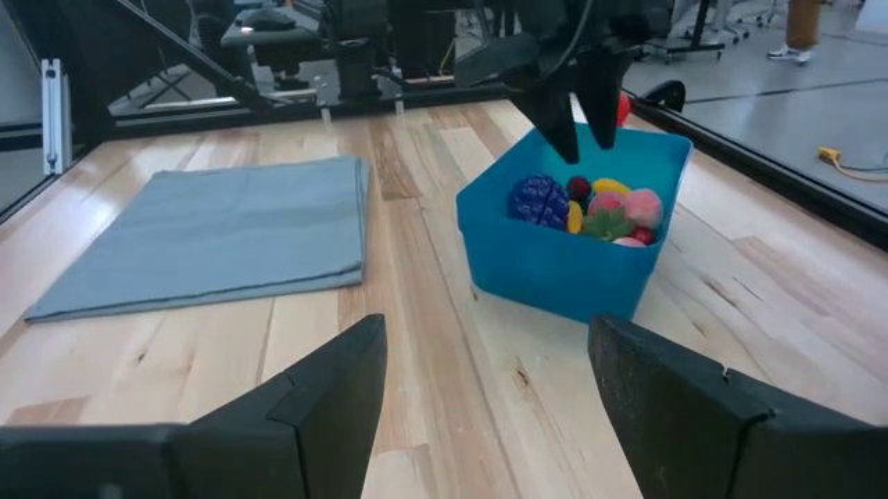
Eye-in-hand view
> what sideways move puts the gripper in line with the tupperware seen at <555, 270>, in inches?
right 2.2 in
> Would a 10 in advance of the TCP along its approach vector fall short of the tupperware seen at <555, 270>? Return a boolean.
false
